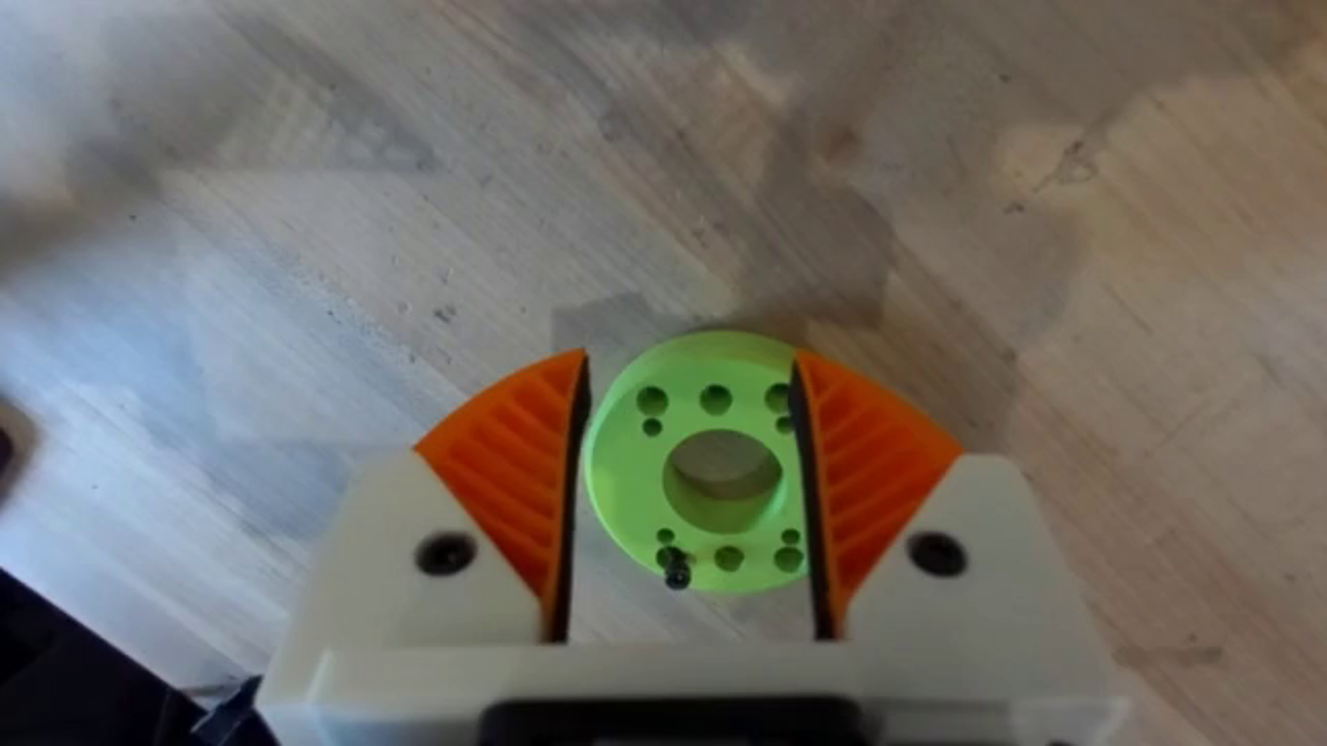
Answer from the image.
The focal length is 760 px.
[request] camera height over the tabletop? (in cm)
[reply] About 22.6 centimetres
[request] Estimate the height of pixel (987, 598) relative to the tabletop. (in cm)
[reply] About 13.6 centimetres
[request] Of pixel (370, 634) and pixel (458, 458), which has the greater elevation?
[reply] Pixel (370, 634)
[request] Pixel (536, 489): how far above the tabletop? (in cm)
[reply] About 12.0 centimetres
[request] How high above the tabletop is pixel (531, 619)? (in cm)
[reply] About 14.8 centimetres
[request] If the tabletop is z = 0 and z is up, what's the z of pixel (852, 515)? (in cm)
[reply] About 11.7 centimetres
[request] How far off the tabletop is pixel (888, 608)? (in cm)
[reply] About 14.0 centimetres
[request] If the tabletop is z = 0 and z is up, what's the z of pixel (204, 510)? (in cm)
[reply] About 0.0 centimetres
